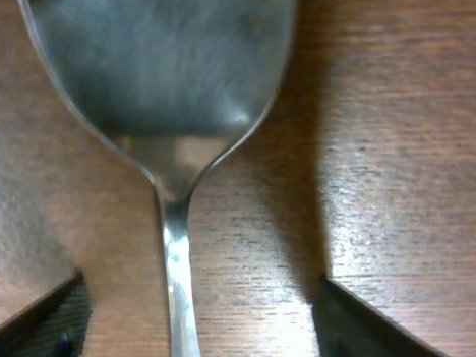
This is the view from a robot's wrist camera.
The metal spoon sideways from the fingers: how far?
0.6 centimeters left
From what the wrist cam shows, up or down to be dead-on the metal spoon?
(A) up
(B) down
A
